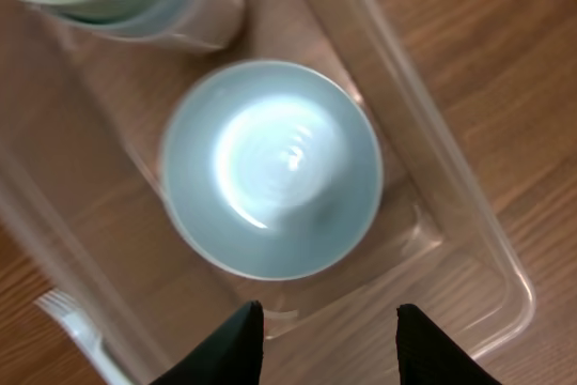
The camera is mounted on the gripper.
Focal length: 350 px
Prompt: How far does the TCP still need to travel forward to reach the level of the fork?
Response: Approximately 13.3cm

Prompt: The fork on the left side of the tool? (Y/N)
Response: Y

